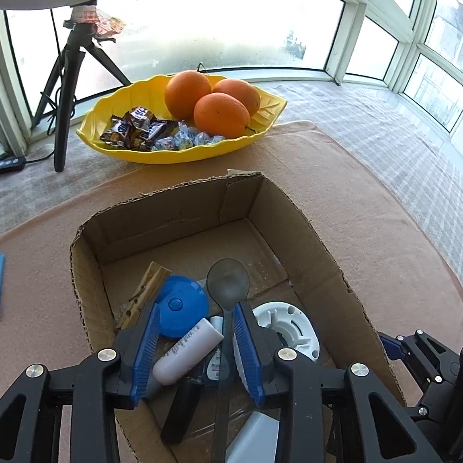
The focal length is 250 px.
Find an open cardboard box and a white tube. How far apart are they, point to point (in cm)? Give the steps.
Open cardboard box: pixel (314, 240), depth ≈ 17.7 cm
White tube: pixel (187, 348), depth ≈ 15.3 cm
Offset in the image plane ≈ 12.0 cm
Depth offset = 17.7 - 15.3 = 2.4 cm
Straight-line distance = √(offset in the image plane² + depth offset²) = √(12.0² + 2.4²) = 12.2 cm
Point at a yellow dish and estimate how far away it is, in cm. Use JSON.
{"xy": [162, 153], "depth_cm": 23.0}
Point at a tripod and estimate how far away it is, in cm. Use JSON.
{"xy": [65, 93], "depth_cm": 22.8}
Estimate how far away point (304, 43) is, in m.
0.472
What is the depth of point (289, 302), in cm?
20.7
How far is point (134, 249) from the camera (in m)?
0.212
